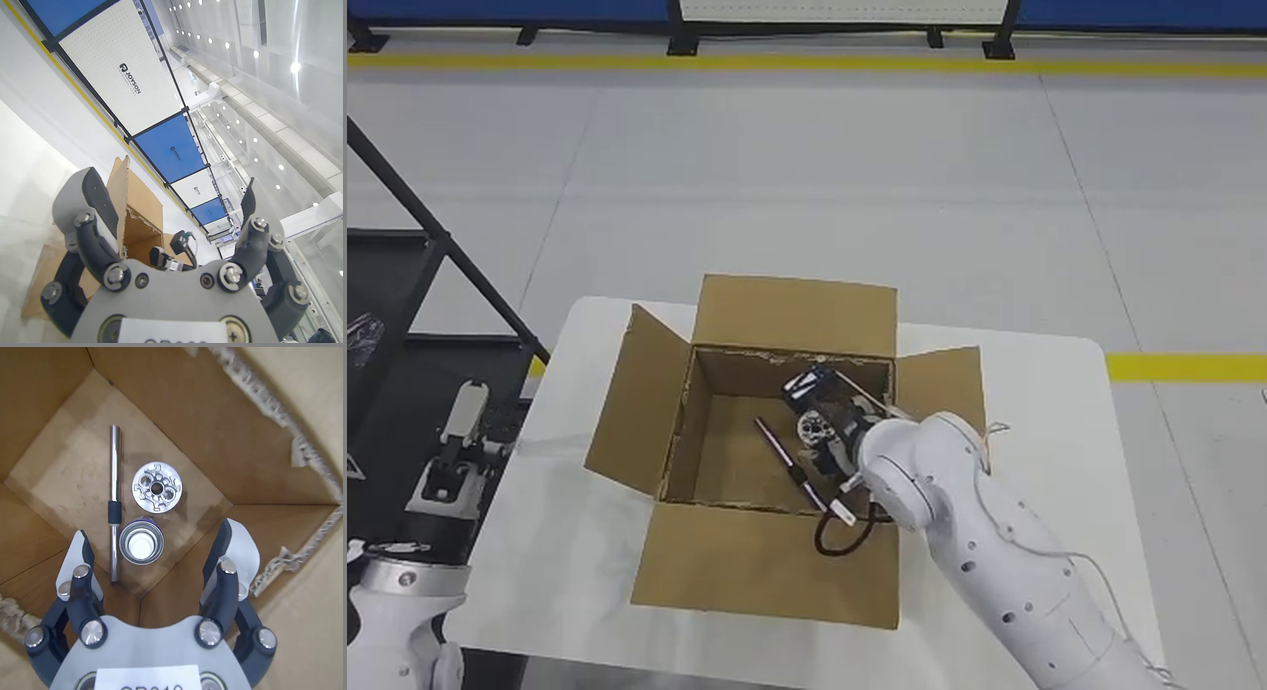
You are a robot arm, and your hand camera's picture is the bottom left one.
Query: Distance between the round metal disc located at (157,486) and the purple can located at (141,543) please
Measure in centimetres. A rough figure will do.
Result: 7 centimetres
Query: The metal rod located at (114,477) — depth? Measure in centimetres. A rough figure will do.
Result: 22 centimetres
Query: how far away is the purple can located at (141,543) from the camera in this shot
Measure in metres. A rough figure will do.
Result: 0.18 metres
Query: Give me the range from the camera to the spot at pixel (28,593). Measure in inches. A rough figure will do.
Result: 5 inches
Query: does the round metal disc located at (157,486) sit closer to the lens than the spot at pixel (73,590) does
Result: nope
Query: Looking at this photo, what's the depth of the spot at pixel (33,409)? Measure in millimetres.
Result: 166 millimetres
